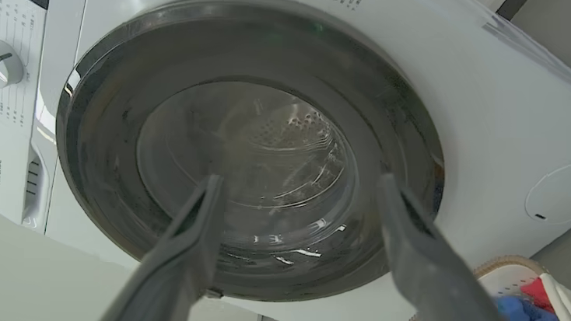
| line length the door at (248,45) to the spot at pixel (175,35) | 7.0 centimeters. |
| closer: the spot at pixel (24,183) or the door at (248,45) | The door at (248,45). |
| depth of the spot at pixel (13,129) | 52.3 centimeters. |
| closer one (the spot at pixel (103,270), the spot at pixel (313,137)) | The spot at pixel (313,137). |
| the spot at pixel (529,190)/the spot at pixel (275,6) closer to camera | The spot at pixel (275,6). |
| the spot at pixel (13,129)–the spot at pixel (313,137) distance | 40.5 centimeters. |
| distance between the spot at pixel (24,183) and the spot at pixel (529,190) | 71.8 centimeters. |
